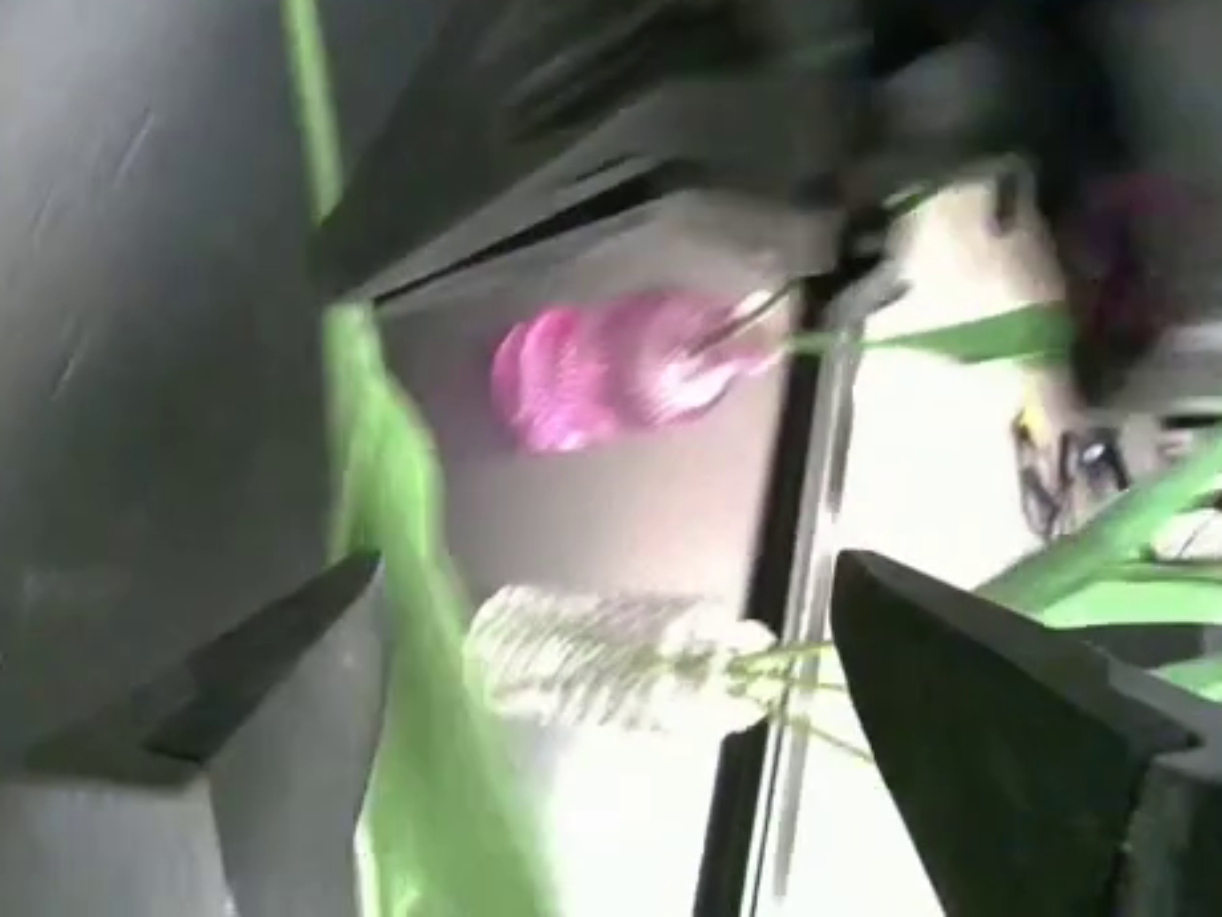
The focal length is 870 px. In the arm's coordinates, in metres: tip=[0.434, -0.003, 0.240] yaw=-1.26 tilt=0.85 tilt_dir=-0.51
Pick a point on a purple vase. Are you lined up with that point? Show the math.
Purple vase: at (607, 370)
Spot straight below the gripper: (126, 584)
Error right in the image ≈ 0.162 m
Error up in the image ≈ 0.090 m
Image right, in the arm's axes = (cos(yaw), sin(yaw)) = (cos(-1.26), sin(-1.26)) = (0.306, -0.952)
Image up, in the arm's axes = (-sin(yaw), cos(yaw)) = (0.952, 0.306)
Move = error right × image right + error up × image up = 0.162 × (0.306, -0.952) + 0.090 × (0.952, 0.306) = (0.135, -0.127) m
New position = tip + move = (0.434, -0.003) + (0.135, -0.127) = (0.569, -0.130) m
Length of the move = √(0.135² + (-0.127)²) = 0.185 m
Lined up (within 0.02 m)? 0.185 ≥ 0.02, so no
